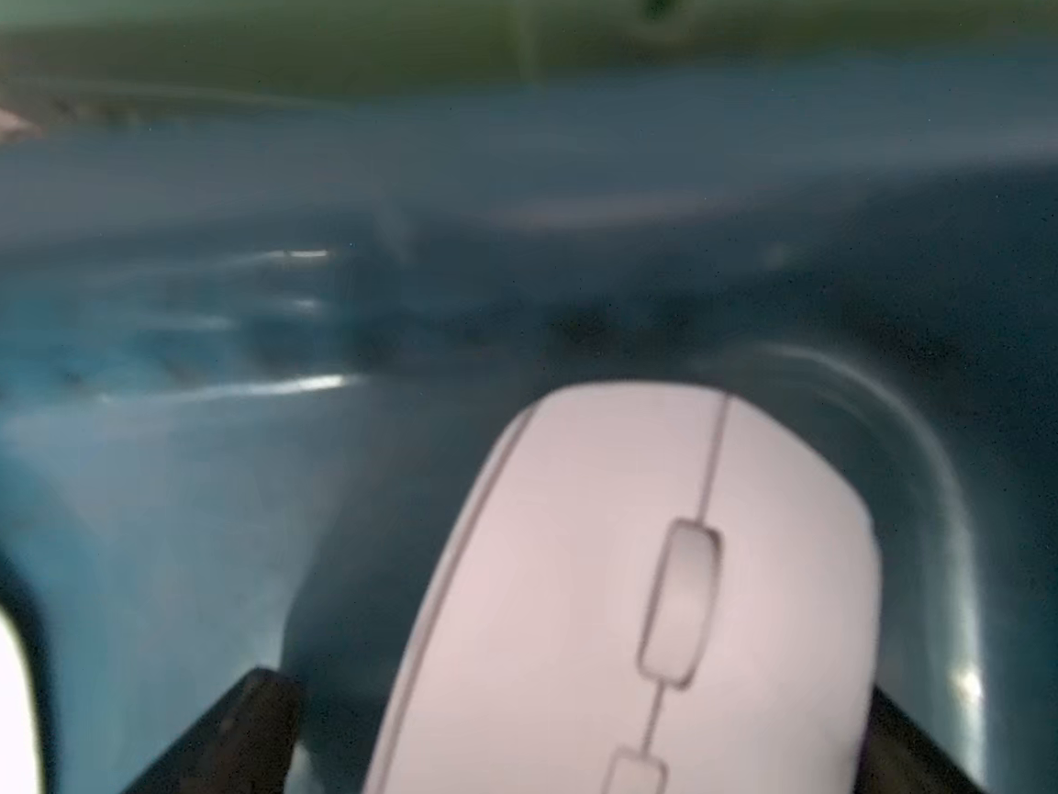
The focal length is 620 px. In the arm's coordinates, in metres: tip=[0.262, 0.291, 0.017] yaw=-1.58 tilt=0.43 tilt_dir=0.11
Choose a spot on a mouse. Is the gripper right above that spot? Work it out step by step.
Mouse: at (620, 612)
Spot straight below the gripper: (545, 705)
Gap right in the image ≈ 0.010 m
Gap up in the image ≈ 0.025 m
Image right, in the arm's axes = (cos(yaw), sin(yaw)) = (cos(-1.58), sin(-1.58)) = (-0.009, -1.000)
Image up, in the arm's axes = (-sin(yaw), cos(yaw)) = (1.000, -0.009)
Move = gap right · image right + gap up · image up = 0.010 · (-0.009, -1.000) + 0.025 · (1.000, -0.009) = (0.025, -0.010) m
Goal = tip + move = (0.262, 0.291) + (0.025, -0.010) = (0.287, 0.281) m
Distance to move = √(0.025² + (-0.010)²) = 0.027 m
Lined up (within 0.02 m)? 0.027 ≥ 0.02, so no
